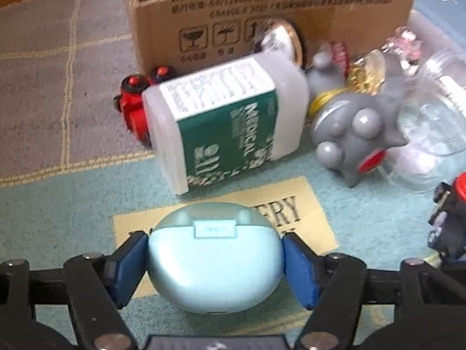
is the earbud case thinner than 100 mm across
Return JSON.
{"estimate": true}

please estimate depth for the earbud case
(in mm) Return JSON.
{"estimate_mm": 130}

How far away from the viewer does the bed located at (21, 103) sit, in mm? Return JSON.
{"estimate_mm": 255}

